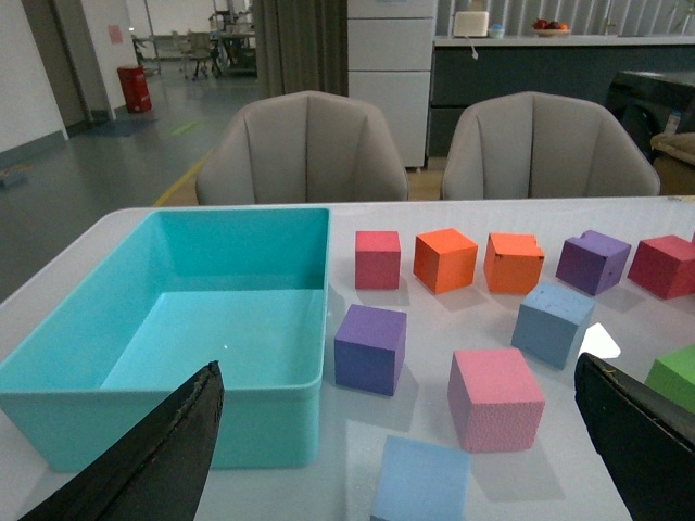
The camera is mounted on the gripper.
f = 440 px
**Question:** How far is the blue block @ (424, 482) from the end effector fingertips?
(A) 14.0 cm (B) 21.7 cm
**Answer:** (B) 21.7 cm

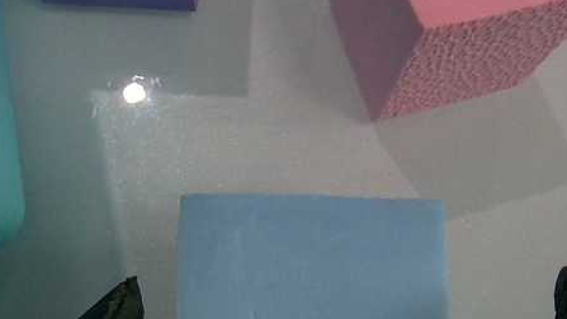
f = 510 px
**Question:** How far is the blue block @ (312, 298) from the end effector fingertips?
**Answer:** 0.8 cm.

